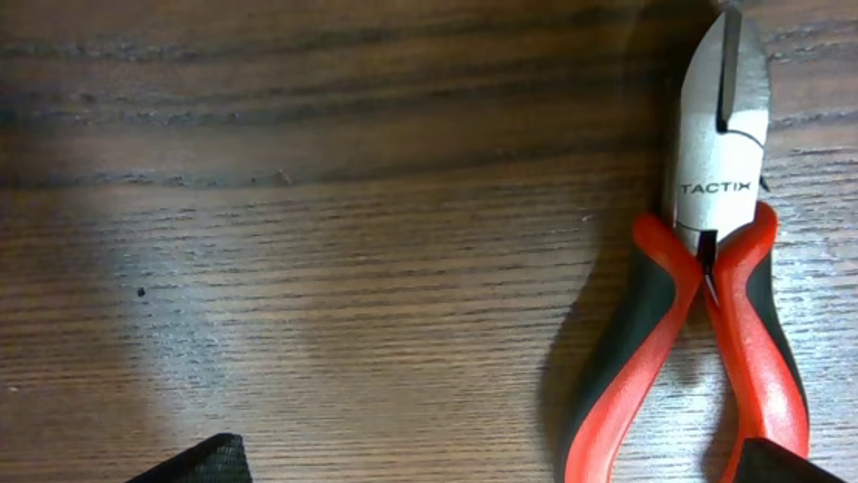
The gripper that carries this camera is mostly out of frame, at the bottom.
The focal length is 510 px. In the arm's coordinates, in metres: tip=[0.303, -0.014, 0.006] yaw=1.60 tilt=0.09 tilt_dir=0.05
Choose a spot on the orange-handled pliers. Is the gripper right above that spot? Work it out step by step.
Orange-handled pliers: at (703, 246)
Spot straight below the gripper: (490, 399)
Gap right in the picture ≈ 0.034 m
Gap up in the picture ≈ 0.042 m
Picture right, in the arm's axes = (cos(yaw), sin(yaw)) = (cos(1.60), sin(1.60)) = (-0.029, 1.000)
Picture up, in the arm's axes = (-sin(yaw), cos(yaw)) = (-1.000, -0.029)
Move = gap right × picture right + gap up × picture up = 0.034 × (-0.029, 1.000) + 0.042 × (-1.000, -0.029) = (-0.043, 0.033) m
Target = tip + move = (0.303, -0.014) + (-0.043, 0.033) = (0.260, 0.019) m
Distance to move = √((-0.043)² + 0.033²) = 0.054 m
Lined up (within 0.02 m)? 0.054 ≥ 0.02, so no
